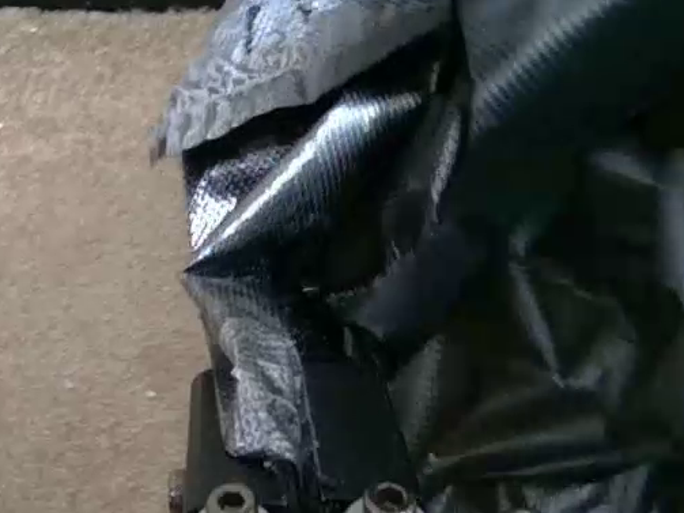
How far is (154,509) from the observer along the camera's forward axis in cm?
33.8

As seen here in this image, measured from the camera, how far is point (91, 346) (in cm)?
38.0

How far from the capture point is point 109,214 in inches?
17.14

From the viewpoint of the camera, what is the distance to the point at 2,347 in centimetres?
36.4

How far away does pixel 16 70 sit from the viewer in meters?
0.487

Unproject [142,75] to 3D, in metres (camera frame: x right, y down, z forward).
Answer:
(-0.159, -0.108, 0.514)

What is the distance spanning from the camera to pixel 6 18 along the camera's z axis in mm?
514

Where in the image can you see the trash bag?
(445, 210)

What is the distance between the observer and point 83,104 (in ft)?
1.589

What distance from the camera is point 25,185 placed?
0.431m
